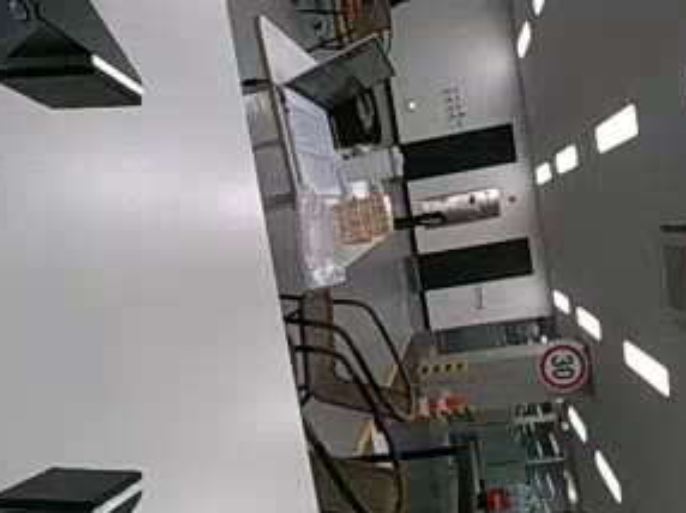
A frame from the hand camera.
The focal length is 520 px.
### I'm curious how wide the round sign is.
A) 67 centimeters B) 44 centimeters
B) 44 centimeters

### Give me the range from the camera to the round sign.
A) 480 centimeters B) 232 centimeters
A) 480 centimeters

